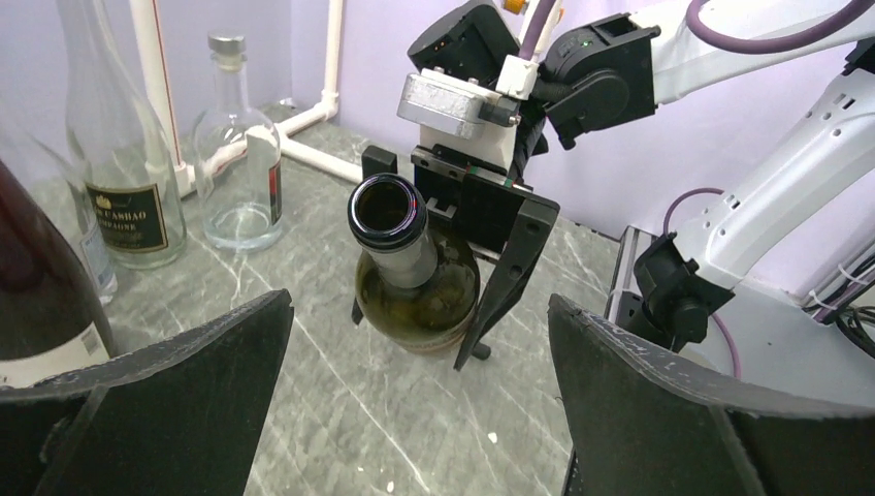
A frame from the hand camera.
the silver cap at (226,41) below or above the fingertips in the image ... above
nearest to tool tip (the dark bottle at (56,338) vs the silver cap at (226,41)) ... dark bottle
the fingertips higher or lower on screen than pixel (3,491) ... higher
